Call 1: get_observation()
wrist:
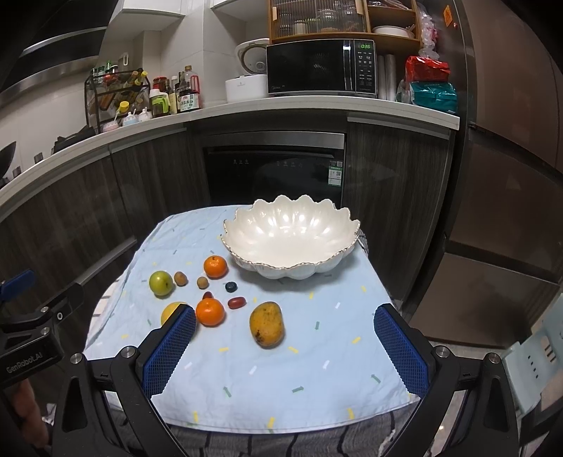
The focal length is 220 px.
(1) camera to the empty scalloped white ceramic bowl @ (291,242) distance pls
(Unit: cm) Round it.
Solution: About 50 cm.
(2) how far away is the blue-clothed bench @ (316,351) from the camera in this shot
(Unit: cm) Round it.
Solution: About 27 cm.
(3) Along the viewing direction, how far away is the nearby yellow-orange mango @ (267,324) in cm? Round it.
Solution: About 28 cm.
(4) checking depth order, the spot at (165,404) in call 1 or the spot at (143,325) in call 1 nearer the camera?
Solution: The spot at (165,404) in call 1.
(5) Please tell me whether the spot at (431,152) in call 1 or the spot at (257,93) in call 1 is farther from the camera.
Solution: The spot at (257,93) in call 1.
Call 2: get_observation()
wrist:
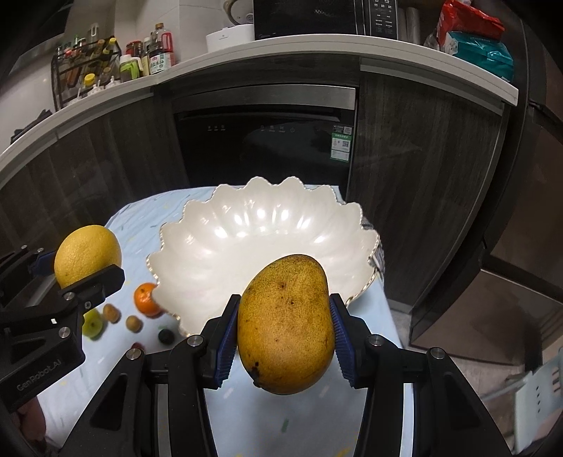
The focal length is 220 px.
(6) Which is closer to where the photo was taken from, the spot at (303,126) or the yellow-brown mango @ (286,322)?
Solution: The yellow-brown mango @ (286,322).
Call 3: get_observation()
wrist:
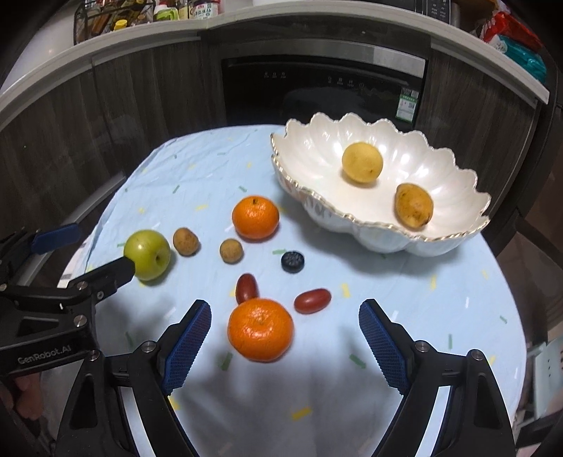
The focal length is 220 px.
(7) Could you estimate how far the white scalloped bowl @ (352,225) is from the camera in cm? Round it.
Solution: About 16 cm.
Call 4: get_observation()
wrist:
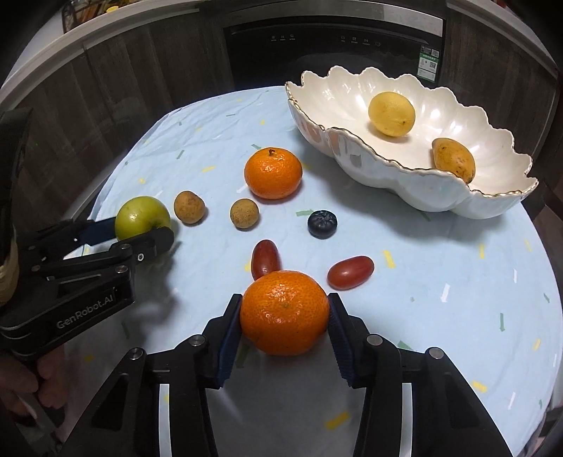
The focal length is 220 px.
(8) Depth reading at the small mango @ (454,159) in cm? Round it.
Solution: About 14 cm.
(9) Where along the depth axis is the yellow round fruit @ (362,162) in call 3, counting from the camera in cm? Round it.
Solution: About 24 cm.
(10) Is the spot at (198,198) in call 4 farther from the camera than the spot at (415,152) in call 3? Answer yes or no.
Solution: No.
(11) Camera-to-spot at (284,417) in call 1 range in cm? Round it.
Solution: About 19 cm.
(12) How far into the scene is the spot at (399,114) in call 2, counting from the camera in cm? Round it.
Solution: About 33 cm.
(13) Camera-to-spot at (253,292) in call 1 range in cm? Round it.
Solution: About 38 cm.
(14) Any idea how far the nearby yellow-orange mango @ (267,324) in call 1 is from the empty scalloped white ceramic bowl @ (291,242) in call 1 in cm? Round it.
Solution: About 25 cm.
